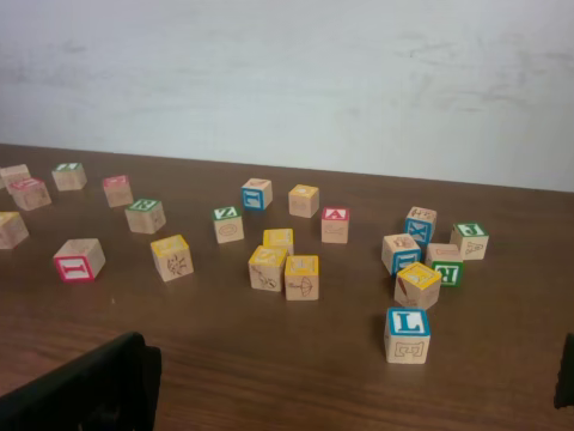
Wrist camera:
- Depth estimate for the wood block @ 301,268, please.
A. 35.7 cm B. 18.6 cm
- A
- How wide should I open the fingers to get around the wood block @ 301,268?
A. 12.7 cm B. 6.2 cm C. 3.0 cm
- C
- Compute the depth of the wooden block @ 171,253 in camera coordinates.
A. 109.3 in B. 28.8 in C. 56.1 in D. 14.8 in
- D
